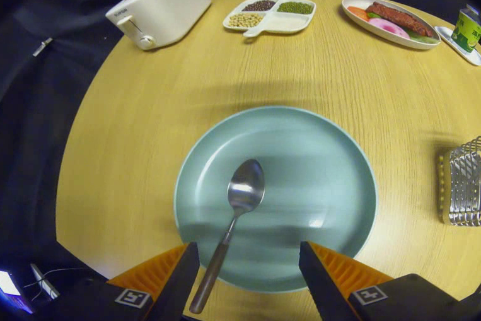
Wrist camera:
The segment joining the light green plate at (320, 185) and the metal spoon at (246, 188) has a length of 7.5 centimeters.
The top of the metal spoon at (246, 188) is 5.9 centimeters above the table.
